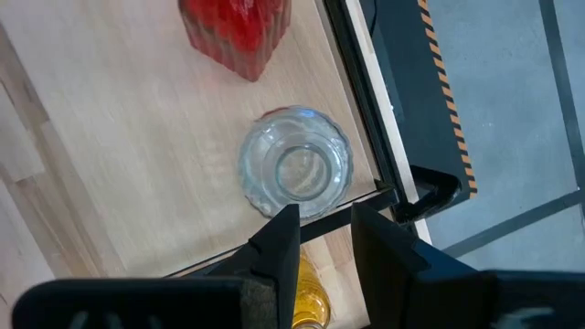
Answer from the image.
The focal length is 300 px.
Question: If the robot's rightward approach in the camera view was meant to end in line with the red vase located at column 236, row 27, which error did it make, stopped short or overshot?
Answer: overshot

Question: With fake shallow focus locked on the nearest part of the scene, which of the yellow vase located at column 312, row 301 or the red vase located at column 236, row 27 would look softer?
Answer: the yellow vase

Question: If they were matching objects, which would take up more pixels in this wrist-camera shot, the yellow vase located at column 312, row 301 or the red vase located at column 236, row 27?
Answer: the red vase

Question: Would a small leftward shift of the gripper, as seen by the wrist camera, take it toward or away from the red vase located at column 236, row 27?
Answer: toward

